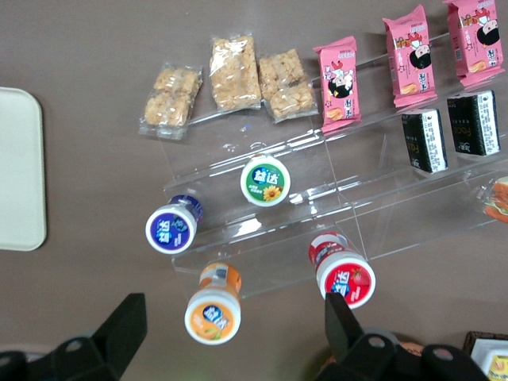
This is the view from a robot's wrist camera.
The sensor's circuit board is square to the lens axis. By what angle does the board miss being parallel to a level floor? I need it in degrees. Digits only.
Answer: 11
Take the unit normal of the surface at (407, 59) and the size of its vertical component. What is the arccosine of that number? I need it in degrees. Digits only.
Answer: 2
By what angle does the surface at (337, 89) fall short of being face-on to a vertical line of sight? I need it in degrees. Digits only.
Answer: 2
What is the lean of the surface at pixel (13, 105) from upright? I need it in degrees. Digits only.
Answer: 89
